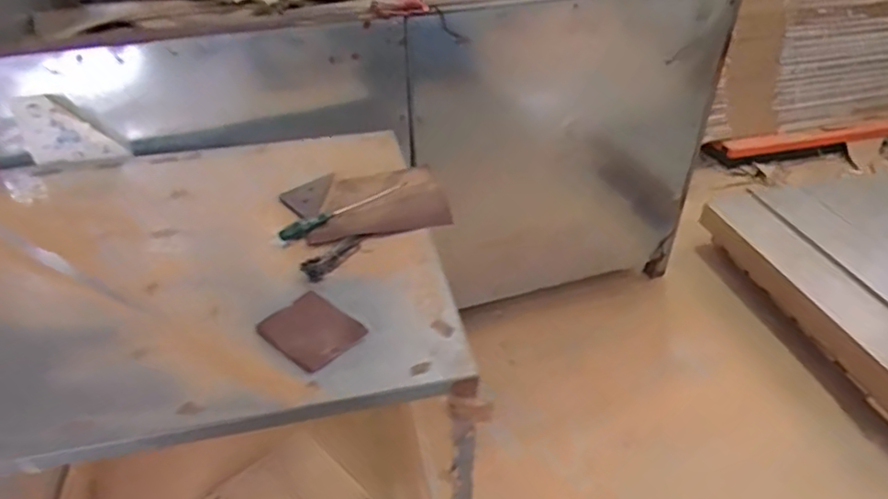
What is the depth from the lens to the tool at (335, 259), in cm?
106.1
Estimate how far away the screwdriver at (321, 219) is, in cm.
116.6
